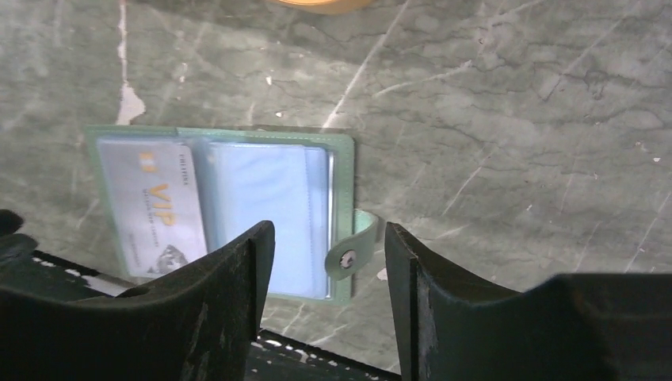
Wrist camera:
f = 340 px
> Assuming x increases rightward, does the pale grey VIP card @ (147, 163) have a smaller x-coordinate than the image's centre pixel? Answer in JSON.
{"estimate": "yes"}
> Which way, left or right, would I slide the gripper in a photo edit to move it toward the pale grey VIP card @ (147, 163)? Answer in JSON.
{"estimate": "left"}
